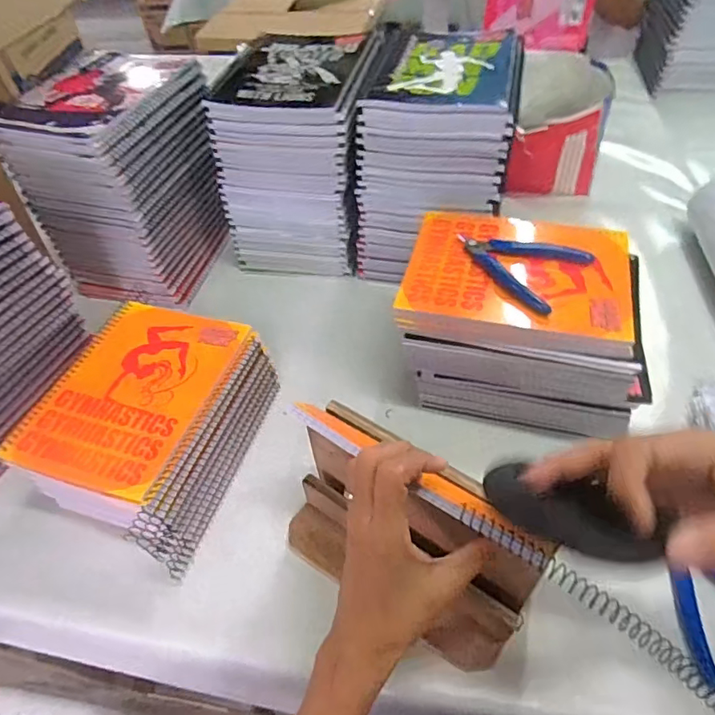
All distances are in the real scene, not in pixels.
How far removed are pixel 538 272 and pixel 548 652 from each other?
314 millimetres

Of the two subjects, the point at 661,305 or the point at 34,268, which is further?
the point at 661,305

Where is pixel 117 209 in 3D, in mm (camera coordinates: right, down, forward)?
(-260, -160, 555)

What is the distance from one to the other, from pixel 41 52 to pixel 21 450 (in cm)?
125.1

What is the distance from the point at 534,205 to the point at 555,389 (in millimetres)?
468

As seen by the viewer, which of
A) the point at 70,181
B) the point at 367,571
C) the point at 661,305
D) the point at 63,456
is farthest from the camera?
the point at 661,305

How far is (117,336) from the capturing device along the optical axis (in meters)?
0.52

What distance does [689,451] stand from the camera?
0.25 meters

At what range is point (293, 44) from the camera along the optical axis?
616 mm

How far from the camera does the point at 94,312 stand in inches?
27.50

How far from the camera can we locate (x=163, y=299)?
65.0 centimetres

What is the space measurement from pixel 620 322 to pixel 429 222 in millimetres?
211

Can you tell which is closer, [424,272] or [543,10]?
[424,272]

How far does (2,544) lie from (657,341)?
28.93 inches

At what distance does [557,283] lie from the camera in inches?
18.02

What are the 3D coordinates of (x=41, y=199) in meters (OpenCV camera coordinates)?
(-0.362, -0.181, 0.587)

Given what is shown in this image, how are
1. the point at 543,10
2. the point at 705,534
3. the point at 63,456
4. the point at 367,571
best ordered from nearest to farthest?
1. the point at 705,534
2. the point at 367,571
3. the point at 63,456
4. the point at 543,10

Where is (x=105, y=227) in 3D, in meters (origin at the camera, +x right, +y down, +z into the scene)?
(-0.290, -0.150, 0.589)

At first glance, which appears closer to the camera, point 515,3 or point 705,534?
point 705,534

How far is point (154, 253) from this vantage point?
2.003 feet

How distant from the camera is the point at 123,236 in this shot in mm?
589

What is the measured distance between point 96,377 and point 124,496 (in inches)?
5.36

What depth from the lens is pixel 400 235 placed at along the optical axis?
61.3 cm
